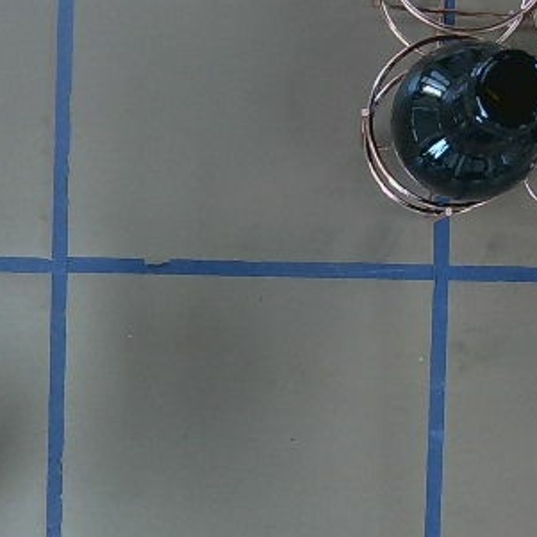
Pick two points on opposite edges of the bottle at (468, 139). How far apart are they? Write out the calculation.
Real span ≈ 6.7 cm
Opposite edges: (463, 198), (477, 42)
Span in pixels = √((477 - 463)² + (198 - 42)²) = 157 px
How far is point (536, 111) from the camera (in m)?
0.27
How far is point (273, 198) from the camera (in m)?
0.53
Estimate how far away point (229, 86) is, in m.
0.53
